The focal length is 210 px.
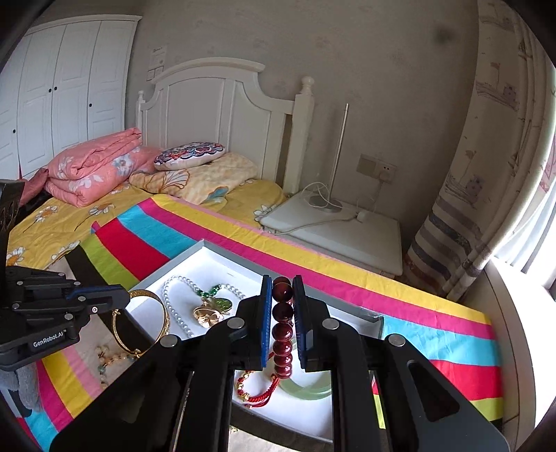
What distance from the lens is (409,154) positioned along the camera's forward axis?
0.779 meters

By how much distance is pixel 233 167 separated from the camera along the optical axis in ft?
3.235

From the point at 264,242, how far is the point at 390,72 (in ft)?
2.955

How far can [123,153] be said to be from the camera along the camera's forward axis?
2.919 feet

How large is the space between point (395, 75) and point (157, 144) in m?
1.655

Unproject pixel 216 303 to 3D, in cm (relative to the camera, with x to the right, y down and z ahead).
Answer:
(-8.0, 9.3, 25.2)

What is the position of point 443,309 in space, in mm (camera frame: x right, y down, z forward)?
(298, 145, 285)

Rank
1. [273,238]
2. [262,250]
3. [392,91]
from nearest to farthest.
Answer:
[262,250]
[273,238]
[392,91]

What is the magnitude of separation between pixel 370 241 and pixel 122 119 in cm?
243.5

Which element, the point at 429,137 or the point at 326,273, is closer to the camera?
the point at 326,273

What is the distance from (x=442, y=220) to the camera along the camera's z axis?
55.0cm

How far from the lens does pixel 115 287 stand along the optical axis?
13.9cm

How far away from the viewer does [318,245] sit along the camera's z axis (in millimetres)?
701

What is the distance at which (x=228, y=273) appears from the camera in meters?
0.308

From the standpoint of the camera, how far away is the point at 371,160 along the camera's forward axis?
34.38 inches

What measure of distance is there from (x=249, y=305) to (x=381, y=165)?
96.1 cm

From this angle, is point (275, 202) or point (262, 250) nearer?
point (262, 250)
